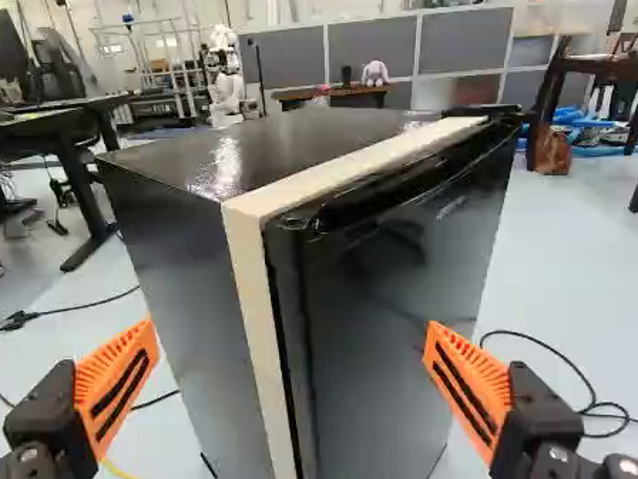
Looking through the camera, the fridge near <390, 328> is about 38 centimeters away.
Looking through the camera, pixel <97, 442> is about 12 centimeters away.
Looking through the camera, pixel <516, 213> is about 216 centimeters away.
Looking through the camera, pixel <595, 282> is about 151 centimeters away.
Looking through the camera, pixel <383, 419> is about 44 centimeters away.
